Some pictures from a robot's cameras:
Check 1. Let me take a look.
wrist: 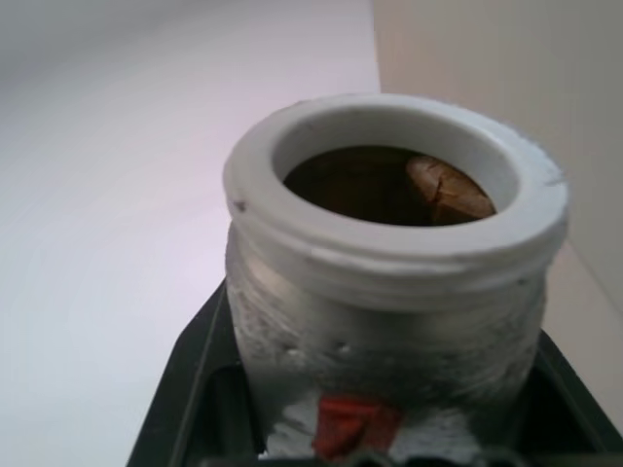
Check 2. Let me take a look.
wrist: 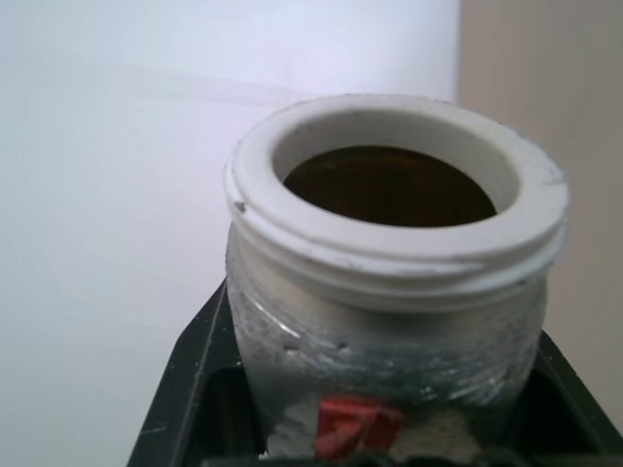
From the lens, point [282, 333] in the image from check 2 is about 6 cm away.
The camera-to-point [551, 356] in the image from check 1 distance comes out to 7 cm.
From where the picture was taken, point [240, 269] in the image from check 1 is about 6 cm away.
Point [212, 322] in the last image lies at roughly 7 cm from the camera.
